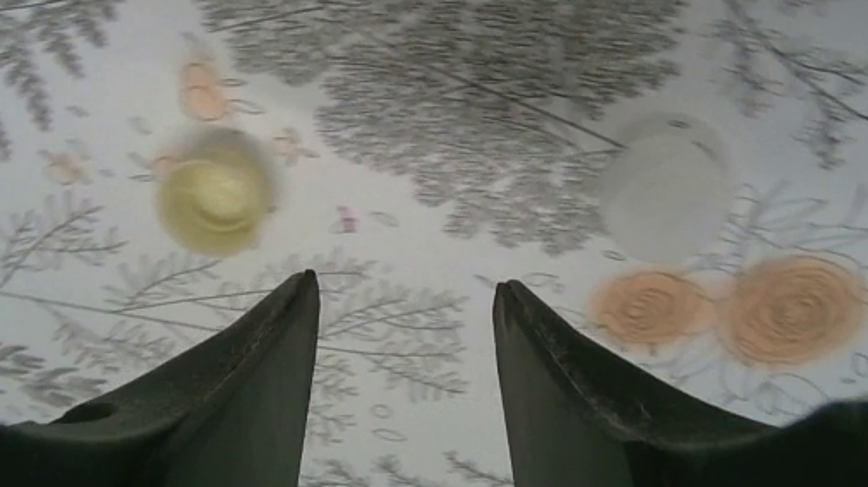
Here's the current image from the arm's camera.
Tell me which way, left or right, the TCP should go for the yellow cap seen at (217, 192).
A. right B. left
B
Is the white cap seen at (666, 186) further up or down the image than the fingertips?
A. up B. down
A
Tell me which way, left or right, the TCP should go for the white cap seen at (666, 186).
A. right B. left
A
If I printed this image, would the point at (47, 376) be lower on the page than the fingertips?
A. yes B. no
A
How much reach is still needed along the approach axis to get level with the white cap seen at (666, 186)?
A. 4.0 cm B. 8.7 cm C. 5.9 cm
A
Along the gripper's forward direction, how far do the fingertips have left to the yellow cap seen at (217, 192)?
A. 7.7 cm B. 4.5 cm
B
